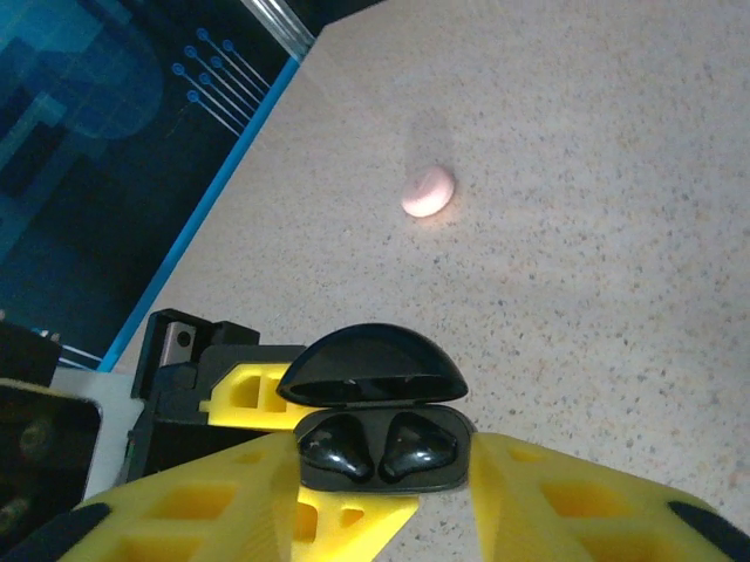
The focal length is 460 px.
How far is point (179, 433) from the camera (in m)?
0.16
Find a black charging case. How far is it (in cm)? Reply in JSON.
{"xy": [381, 438], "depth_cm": 11.2}
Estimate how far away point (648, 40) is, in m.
0.34
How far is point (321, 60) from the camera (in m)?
0.72
